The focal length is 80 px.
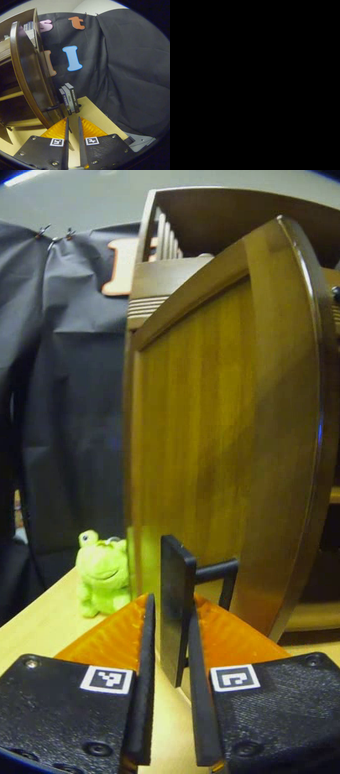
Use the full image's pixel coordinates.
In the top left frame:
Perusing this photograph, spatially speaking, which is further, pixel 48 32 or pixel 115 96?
pixel 115 96

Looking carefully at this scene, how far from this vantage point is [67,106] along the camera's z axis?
268mm

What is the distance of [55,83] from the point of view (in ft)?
1.15

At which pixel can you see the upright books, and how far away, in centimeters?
[70,97], 26.0 centimeters

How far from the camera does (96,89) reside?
0.45 m

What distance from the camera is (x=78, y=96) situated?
1.369ft

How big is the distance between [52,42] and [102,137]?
41.2cm

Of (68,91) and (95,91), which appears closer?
(68,91)

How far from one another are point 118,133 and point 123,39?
438mm

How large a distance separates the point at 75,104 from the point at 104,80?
0.26 meters

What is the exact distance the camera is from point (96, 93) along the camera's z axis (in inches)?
18.16

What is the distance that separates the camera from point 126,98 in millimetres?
385

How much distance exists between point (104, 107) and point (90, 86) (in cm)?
24.0

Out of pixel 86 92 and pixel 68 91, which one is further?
pixel 86 92

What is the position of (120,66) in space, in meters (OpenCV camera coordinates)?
(0.195, -0.108, 0.364)

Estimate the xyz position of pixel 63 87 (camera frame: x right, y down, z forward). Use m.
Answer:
(-0.085, 0.011, 0.291)

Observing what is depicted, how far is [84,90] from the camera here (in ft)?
1.37

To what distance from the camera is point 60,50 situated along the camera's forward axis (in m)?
0.31
